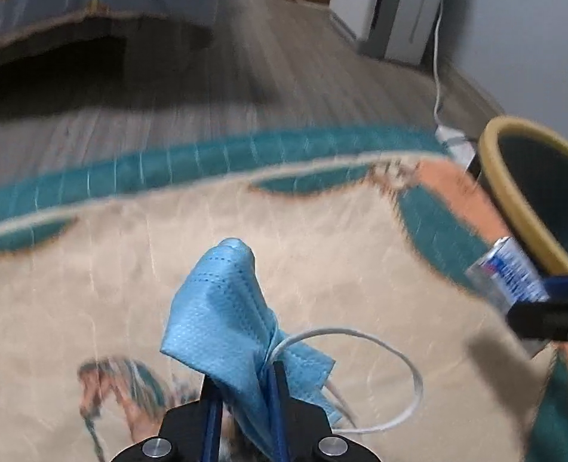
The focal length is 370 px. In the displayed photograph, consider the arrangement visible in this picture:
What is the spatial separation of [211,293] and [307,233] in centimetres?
13.2

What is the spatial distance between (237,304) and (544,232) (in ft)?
0.795

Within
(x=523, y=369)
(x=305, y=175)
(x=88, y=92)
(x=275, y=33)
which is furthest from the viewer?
(x=275, y=33)

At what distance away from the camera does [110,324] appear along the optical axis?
0.171 m

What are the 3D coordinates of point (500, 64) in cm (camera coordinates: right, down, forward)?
(58.9, -47.0, 79.7)

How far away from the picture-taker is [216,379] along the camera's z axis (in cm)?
8.7

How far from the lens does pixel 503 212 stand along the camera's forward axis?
0.254 metres

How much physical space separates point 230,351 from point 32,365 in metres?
0.132

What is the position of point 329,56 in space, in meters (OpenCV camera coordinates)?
(0.144, -0.522, 1.004)

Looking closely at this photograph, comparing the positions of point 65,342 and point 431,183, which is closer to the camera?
point 65,342

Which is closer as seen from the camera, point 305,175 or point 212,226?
point 212,226

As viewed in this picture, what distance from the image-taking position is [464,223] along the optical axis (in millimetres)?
244

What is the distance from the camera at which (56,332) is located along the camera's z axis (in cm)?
16.2

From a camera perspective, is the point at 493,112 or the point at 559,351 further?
the point at 493,112

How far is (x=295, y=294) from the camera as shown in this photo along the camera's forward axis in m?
0.197

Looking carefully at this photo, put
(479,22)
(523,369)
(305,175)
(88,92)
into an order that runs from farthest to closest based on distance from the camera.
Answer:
(479,22) > (88,92) > (305,175) > (523,369)

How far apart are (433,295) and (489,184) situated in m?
0.130

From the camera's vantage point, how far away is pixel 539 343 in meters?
0.137

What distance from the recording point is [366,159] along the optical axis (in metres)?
0.258

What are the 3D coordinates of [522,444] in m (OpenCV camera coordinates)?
(0.138, 0.110, 0.147)

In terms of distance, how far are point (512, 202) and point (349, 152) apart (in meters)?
0.132

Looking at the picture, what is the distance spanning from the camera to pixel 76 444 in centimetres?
12.9

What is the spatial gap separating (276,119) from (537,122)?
2.071ft
